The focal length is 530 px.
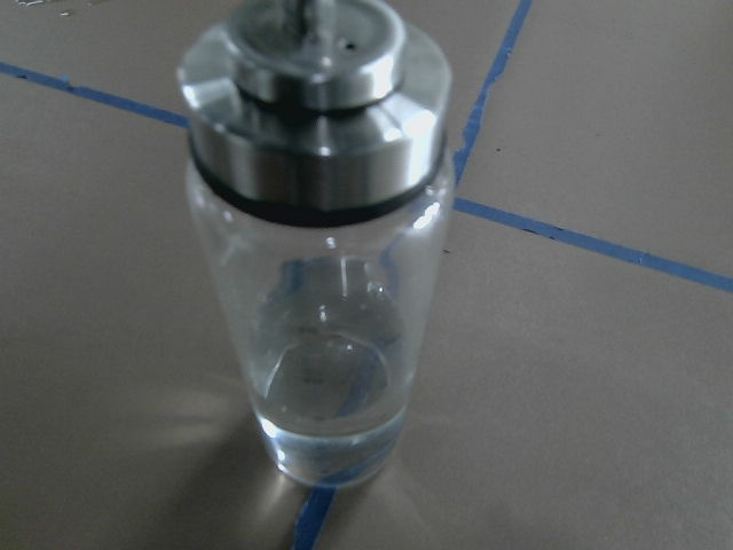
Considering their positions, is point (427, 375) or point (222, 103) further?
point (427, 375)

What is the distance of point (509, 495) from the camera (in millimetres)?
216

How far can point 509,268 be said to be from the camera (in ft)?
0.937

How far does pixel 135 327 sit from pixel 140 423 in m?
0.049

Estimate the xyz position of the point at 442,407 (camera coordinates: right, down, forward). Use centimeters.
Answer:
(3.3, 6.0, 23.7)

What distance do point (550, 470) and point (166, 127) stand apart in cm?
29.3

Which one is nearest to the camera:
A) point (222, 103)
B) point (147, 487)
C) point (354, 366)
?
point (222, 103)

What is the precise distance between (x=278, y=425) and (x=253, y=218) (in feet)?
0.249

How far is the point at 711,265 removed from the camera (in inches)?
11.65

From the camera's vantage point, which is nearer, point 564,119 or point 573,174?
point 573,174

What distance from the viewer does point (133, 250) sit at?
0.278 m

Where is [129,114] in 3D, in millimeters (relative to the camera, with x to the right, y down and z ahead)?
(-154, -103, 343)

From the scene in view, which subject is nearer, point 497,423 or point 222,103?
point 222,103

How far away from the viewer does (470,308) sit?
0.883 ft

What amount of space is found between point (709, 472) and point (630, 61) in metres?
0.321

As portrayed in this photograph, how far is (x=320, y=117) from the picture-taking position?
0.461 feet

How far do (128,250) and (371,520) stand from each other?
18.2cm

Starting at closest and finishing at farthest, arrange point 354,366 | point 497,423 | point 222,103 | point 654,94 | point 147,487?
point 222,103 → point 354,366 → point 147,487 → point 497,423 → point 654,94

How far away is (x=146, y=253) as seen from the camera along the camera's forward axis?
277 mm

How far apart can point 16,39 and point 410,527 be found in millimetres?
424

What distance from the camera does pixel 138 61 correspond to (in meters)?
0.378

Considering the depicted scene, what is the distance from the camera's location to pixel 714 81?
406 mm

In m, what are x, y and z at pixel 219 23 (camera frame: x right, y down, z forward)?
(-0.110, -0.185, 0.391)
